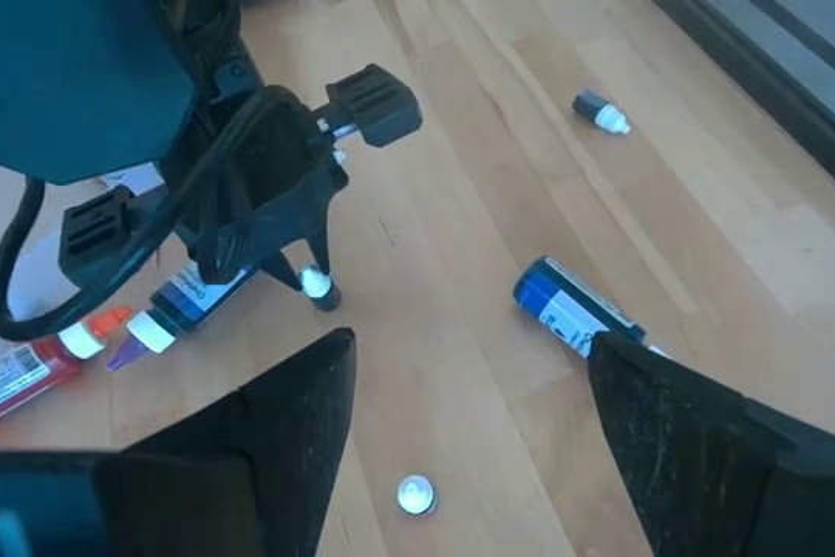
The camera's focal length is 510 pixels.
Could you tell me how far to the left or right the blue bottle at x=568, y=314 is from the fingers? Answer: Right by 0.072 m
Forward distance along the gripper's pointing direction, fingertips to the blue bottle at x=568, y=314? Answer: 0.172 m
